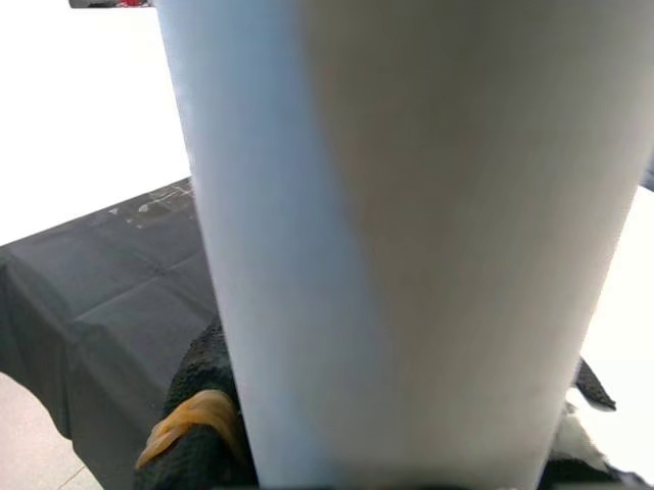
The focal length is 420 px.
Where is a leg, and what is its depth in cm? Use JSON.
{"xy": [410, 225], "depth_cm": 4.3}
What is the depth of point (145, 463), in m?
0.061
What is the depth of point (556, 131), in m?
0.039
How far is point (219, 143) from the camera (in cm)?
4.6
